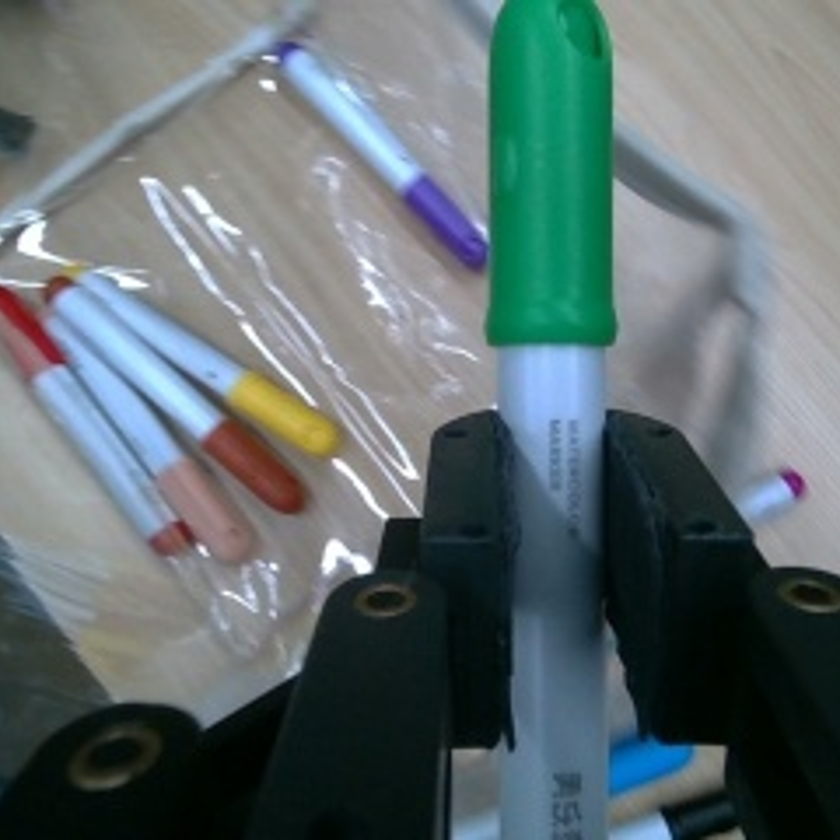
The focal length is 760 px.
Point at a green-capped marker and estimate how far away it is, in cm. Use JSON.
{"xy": [551, 211], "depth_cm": 10.1}
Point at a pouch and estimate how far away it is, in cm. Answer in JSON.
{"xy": [323, 225], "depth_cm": 33.9}
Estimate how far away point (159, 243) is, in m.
0.332
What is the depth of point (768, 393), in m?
0.342
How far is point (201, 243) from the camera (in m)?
0.333
